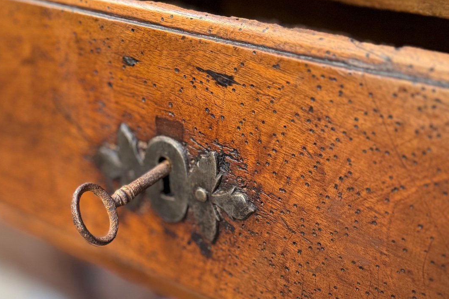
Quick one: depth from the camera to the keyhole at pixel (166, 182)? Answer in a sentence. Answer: From the viewpoint of this photo, the keyhole at pixel (166, 182) is 40.2 centimeters away.
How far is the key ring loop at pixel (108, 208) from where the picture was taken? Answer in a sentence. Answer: Relative to the camera, the key ring loop at pixel (108, 208) sits at a depth of 35.8 centimeters.
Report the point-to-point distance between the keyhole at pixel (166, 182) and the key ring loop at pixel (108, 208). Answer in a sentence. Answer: The direct distance between the keyhole at pixel (166, 182) and the key ring loop at pixel (108, 208) works out to 5.1 centimeters.
